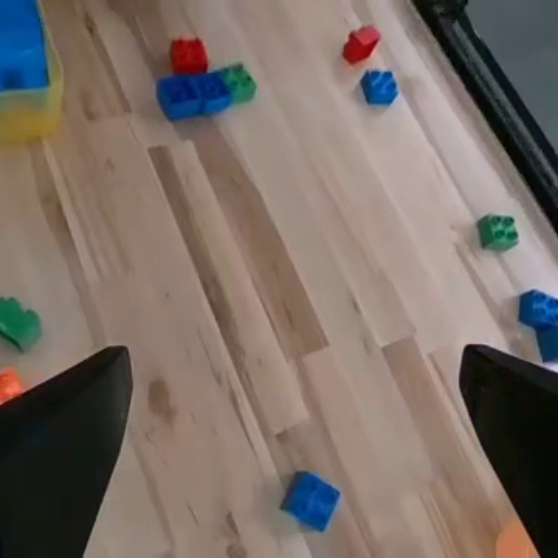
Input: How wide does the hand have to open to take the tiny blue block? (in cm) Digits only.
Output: 3.6
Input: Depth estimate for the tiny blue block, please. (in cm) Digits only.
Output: 36.9
